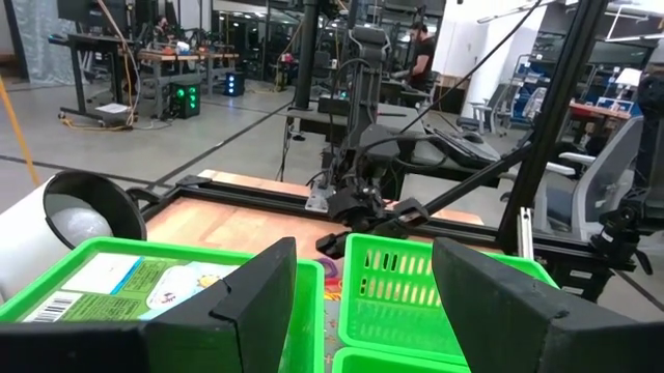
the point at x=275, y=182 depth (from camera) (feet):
2.9
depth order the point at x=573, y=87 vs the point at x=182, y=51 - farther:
point at x=182, y=51
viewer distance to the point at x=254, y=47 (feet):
18.9
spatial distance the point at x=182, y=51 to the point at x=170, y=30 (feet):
1.0
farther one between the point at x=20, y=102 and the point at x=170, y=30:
point at x=170, y=30
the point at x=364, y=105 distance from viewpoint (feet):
2.0
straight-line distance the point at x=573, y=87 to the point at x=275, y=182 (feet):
2.2
